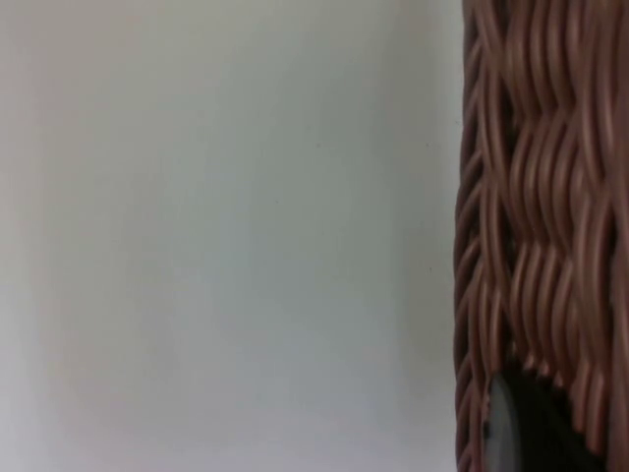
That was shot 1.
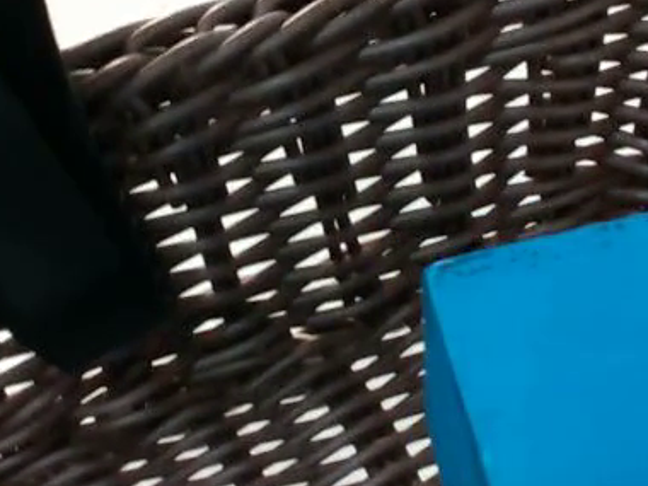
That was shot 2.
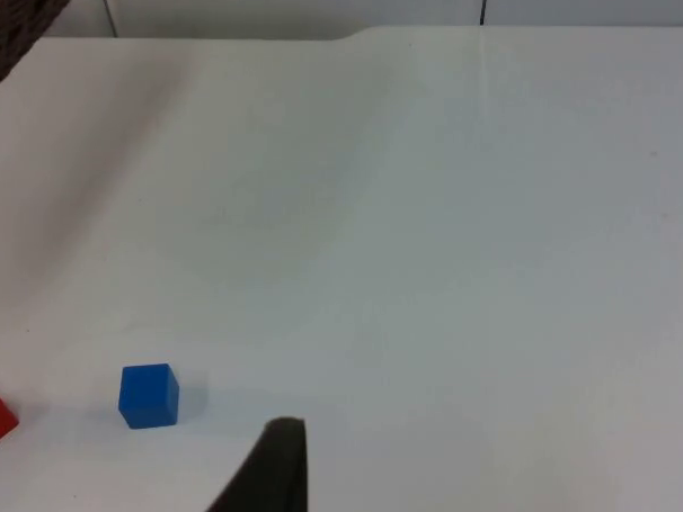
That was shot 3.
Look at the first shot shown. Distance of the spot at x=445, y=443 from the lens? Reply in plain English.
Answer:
34.1cm.
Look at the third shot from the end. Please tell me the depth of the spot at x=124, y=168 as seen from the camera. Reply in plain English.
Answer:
I'd estimate 26.7cm.
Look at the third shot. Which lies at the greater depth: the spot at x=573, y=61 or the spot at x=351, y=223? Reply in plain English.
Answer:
The spot at x=573, y=61 is further.
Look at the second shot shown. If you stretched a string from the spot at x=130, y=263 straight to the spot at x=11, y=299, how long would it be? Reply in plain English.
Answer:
That's roughly 2.1cm.
